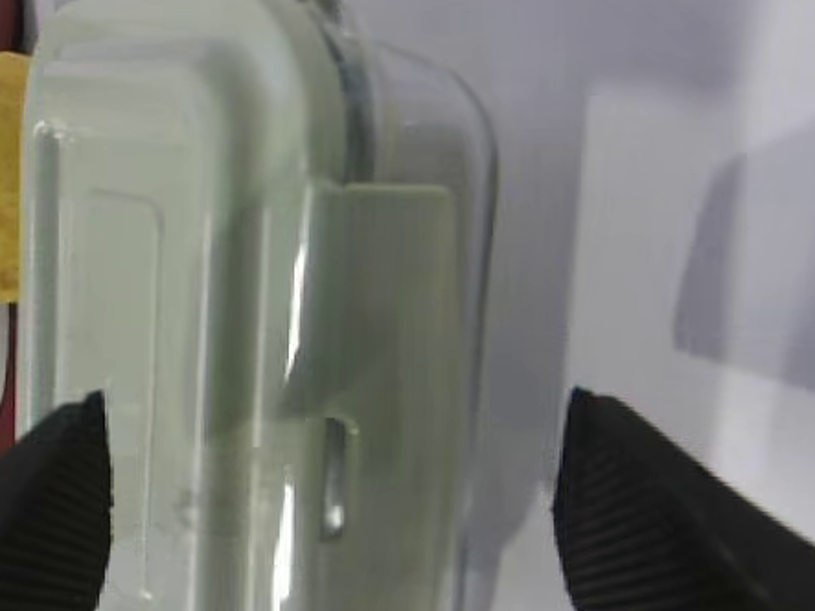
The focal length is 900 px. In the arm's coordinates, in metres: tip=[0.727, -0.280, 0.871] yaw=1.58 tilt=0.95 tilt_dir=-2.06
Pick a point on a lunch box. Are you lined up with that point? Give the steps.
Lunch box: pixel (262, 356)
Where the gripper would land if lowered vertically: (378, 445)
Error right in the image ≈ -0.013 m
Error up in the image ≈ 0.012 m
Image right, in the arm's axes = (cos(yaw), sin(yaw)) = (cos(1.58), sin(1.58)) = (-0.009, 1.000)
Image up, in the arm's axes = (-sin(yaw), cos(yaw)) = (-1.000, -0.009)
Move = error right × image right + error up × image up = -0.013 × (-0.009, 1.000) + 0.012 × (-1.000, -0.009) = (-0.012, -0.013) m
New position = tip + move = (0.727, -0.280) + (-0.012, -0.013) = (0.715, -0.293) m
Distance to move = √((-0.012)² + (-0.013)²) = 0.018 m
Lined up (within 0.02 m)? 0.018 < 0.02, so yes
